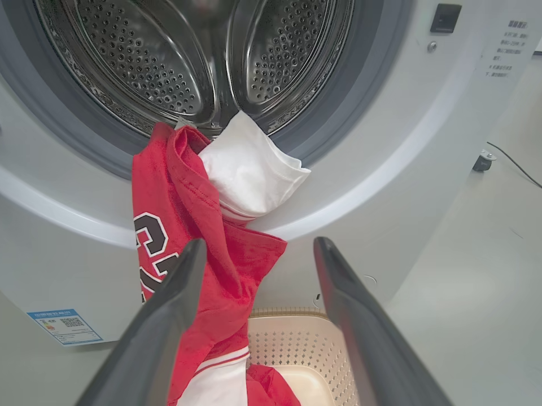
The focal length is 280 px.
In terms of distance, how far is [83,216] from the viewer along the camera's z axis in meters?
0.257

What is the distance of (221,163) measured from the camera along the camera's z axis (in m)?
0.195

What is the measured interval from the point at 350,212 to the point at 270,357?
24.4 cm

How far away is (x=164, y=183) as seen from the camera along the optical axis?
0.551ft

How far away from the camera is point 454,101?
24.6cm

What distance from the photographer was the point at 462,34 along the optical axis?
22.1 centimetres

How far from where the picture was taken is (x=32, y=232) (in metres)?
0.242

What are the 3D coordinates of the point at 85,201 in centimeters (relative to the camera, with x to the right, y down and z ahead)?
(-17.5, -0.2, 25.0)

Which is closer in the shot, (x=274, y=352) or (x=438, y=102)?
(x=438, y=102)

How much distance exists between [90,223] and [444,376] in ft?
1.792

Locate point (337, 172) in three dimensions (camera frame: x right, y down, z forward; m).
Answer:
(0.065, -0.029, 0.277)

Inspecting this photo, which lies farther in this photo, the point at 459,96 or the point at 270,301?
the point at 270,301

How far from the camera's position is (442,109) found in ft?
0.825

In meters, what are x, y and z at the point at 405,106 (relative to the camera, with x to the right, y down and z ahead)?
(0.117, -0.084, 0.250)

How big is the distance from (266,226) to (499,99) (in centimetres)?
24.0

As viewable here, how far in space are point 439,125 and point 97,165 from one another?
0.306 meters

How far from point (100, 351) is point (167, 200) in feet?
1.313

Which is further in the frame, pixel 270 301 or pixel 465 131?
pixel 270 301

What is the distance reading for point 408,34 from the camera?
215 millimetres

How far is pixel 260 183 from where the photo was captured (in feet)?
0.666

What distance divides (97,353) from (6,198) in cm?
31.6
